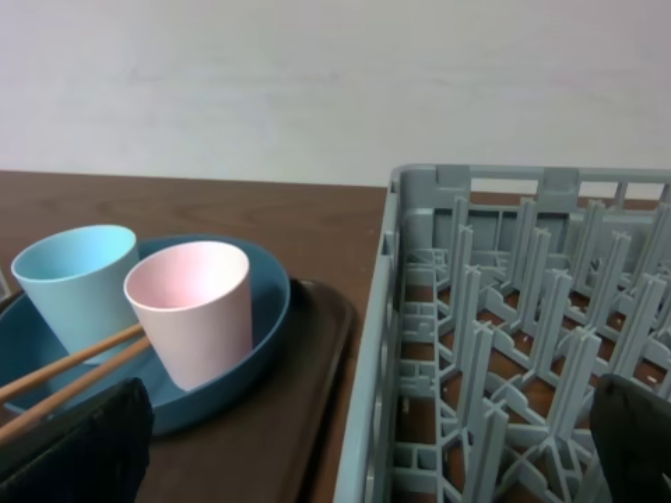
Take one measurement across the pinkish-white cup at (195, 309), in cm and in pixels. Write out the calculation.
Actual size ≈ 6.7 cm
Edge pixels: (147, 335), (247, 283)
Size in pixels = √((247 − 147)² + (335 − 283)²) = 113 px
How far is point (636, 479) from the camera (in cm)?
8.3
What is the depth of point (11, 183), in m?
0.648
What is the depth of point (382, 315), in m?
0.227
